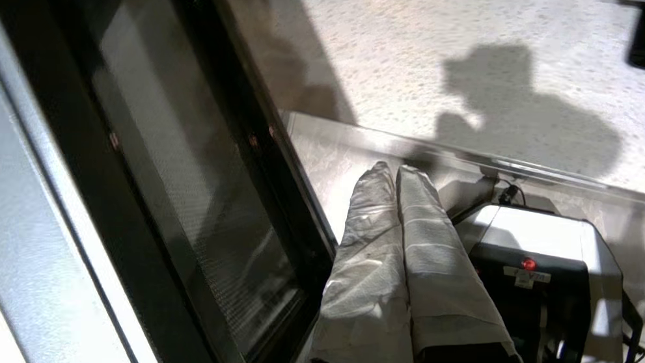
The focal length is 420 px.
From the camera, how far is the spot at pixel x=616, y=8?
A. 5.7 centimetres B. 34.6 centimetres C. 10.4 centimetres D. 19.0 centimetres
B
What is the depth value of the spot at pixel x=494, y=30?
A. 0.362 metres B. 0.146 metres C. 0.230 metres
A
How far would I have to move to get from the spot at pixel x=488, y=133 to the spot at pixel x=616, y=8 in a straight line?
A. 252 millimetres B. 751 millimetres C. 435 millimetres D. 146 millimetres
D
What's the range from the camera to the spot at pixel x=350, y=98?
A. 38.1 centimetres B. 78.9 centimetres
A
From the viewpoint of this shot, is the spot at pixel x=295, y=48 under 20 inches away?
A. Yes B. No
A
